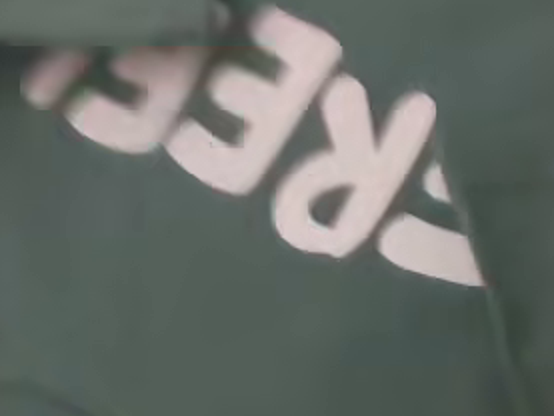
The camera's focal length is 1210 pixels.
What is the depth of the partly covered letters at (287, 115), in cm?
34.6
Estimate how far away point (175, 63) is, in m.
0.358
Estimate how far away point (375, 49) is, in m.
0.329
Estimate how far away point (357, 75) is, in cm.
32.8
